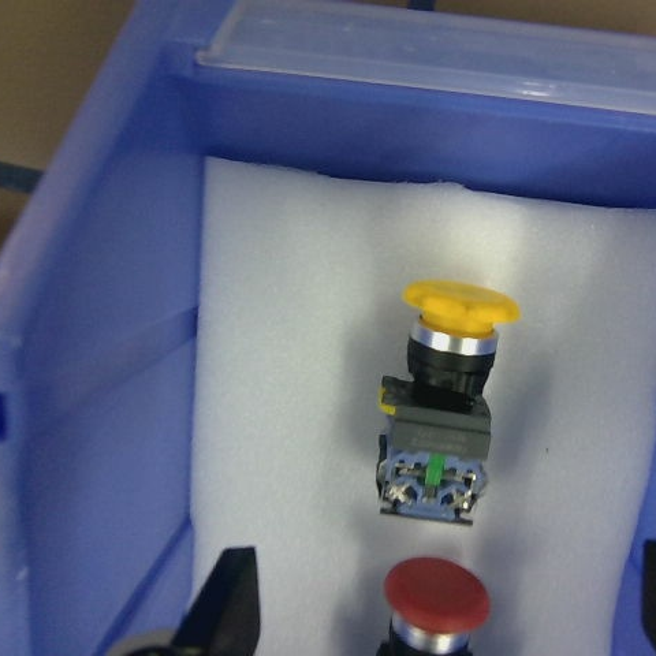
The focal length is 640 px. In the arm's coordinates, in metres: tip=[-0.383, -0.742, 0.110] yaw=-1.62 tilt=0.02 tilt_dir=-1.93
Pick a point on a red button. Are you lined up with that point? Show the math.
Red button: pixel (440, 597)
Where the gripper would land: (432, 487)
Gap right in the picture ~ 0.003 m
Gap up in the picture ~ -0.044 m
Picture right, in the arm's axes = (cos(yaw), sin(yaw)) = (cos(-1.62), sin(-1.62)) = (-0.049, -0.999)
Picture up, in the arm's axes = (-sin(yaw), cos(yaw)) = (0.999, -0.049)
Move = gap right * picture right + gap up * picture up = 0.003 * (-0.049, -0.999) + (-0.044) * (0.999, -0.049) = (-0.044, -0.001) m
Target = tip + move = (-0.383, -0.742) + (-0.044, -0.001) = (-0.427, -0.743) m
Distance to move = sqrt((-0.044)**2 + (-0.001)**2) = 0.044 m
Lined up (within 0.02 m)? 0.044 >= 0.02, so no
